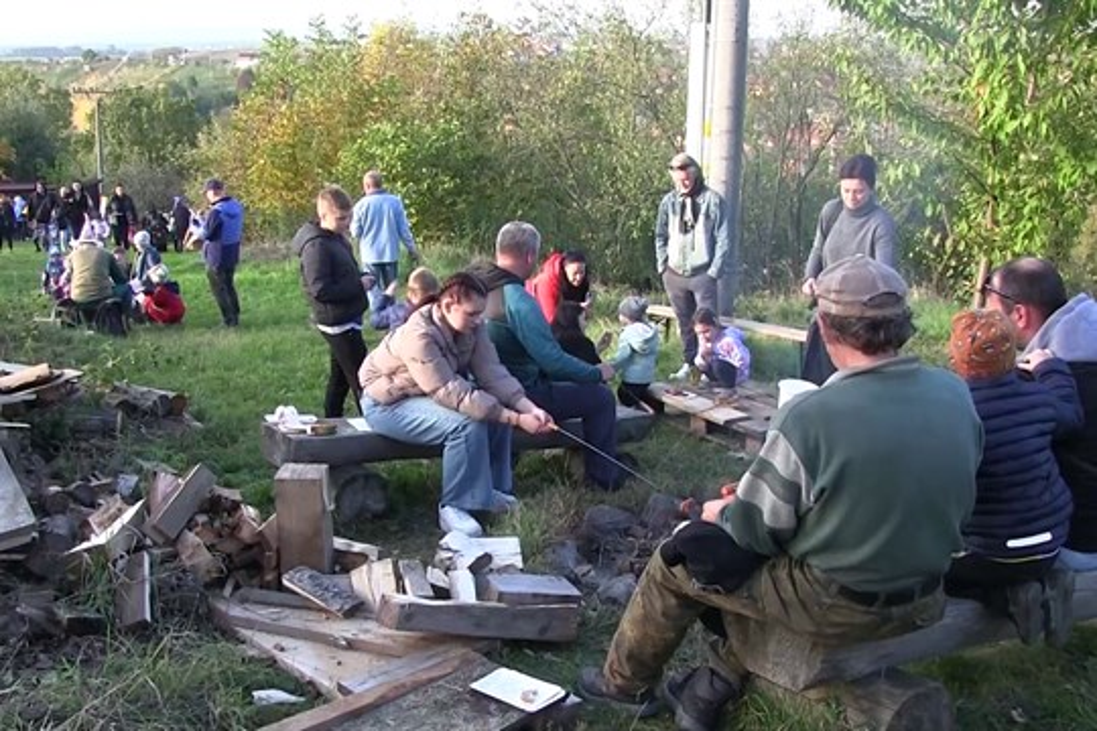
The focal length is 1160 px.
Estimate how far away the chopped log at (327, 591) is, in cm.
444.5
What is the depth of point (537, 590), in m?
4.320
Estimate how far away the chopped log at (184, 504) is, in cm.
465.6
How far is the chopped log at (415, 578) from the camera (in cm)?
435.2
